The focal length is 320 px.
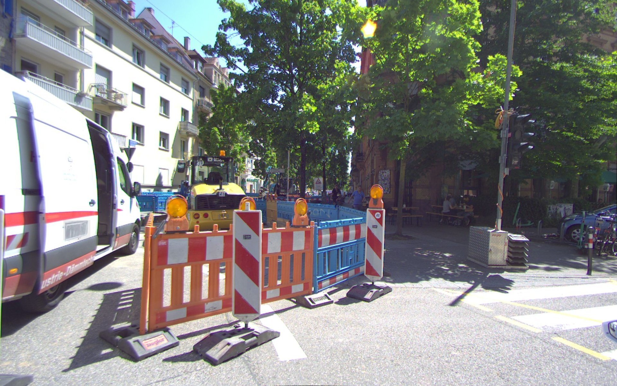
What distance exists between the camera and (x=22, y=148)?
9.27ft

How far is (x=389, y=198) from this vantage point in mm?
19698

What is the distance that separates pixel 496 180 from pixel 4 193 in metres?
16.6

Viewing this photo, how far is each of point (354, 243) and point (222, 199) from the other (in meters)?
5.12

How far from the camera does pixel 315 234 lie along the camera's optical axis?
4.49 m

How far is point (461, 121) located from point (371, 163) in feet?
63.0

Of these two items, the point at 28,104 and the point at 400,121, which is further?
the point at 400,121

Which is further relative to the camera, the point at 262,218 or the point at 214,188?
the point at 214,188

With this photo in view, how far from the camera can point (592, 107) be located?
36.0ft

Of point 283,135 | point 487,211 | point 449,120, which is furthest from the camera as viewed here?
point 283,135

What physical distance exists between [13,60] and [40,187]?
1.17 meters

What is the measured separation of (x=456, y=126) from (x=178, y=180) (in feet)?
103

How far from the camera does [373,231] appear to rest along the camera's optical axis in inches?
222

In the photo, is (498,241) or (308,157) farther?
(308,157)

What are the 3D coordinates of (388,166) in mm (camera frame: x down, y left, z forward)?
(-1737, -4834, 19688)

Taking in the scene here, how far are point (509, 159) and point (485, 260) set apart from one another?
2276 mm

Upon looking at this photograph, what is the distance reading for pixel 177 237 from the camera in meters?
9.46

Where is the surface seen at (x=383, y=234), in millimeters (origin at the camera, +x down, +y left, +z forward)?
(618, -1188, 5205)

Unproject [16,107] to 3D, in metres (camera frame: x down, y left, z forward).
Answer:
(-0.75, 2.63, 2.82)

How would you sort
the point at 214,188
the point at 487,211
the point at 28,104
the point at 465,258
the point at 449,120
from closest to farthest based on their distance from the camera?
1. the point at 28,104
2. the point at 465,258
3. the point at 449,120
4. the point at 214,188
5. the point at 487,211

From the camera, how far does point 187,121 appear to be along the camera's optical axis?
112 feet

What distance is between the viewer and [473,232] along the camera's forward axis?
11.7m

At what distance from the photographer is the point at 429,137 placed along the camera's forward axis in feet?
33.4
